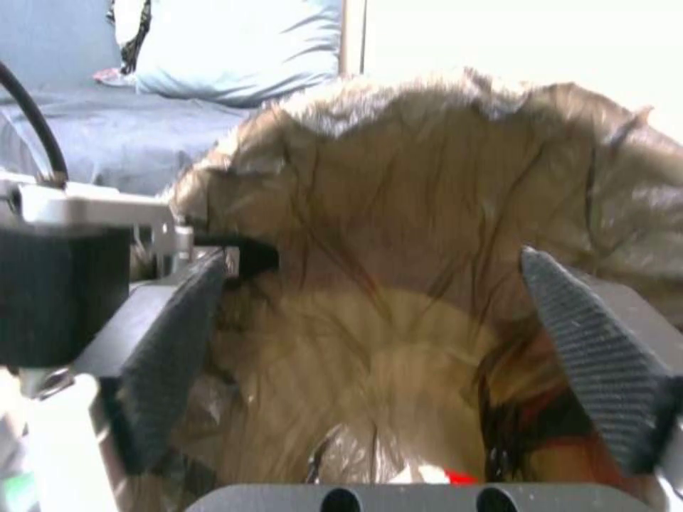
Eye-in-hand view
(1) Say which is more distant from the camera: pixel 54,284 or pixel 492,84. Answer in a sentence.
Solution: I think pixel 492,84.
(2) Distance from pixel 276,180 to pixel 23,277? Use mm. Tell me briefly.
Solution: Roughly 90 mm.
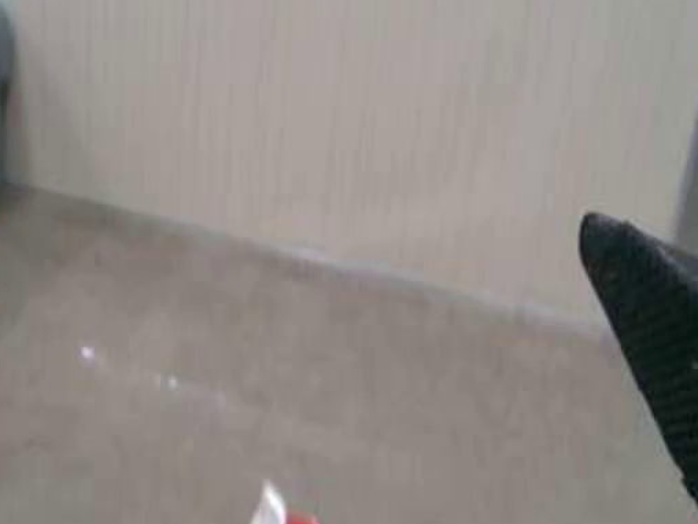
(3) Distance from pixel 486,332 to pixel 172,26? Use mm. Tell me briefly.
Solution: Roughly 707 mm.
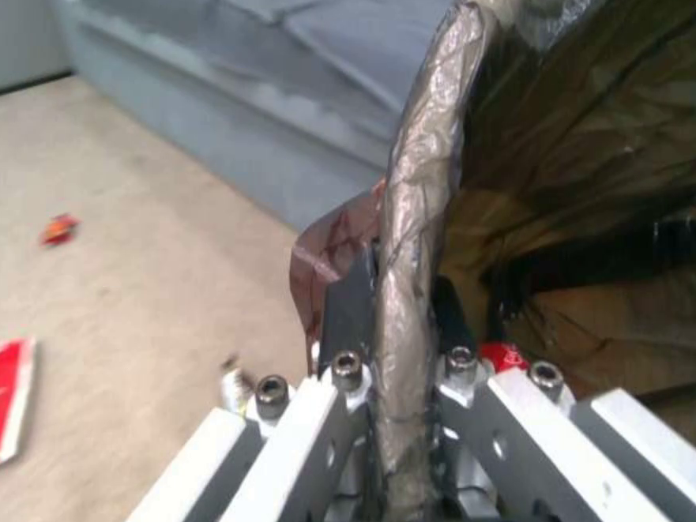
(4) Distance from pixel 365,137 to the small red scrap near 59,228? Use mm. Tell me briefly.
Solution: Roughly 589 mm.
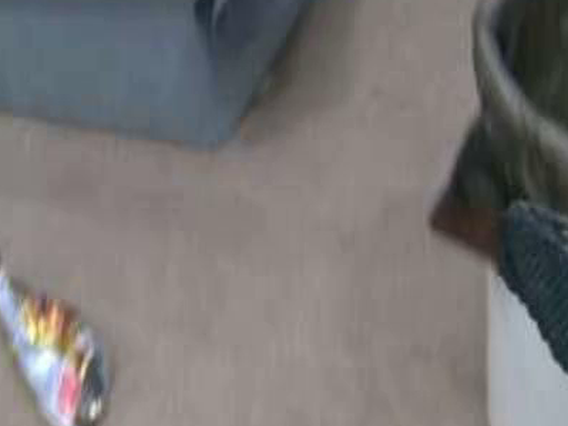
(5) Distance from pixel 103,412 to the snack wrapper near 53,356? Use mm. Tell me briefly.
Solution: Roughly 70 mm.
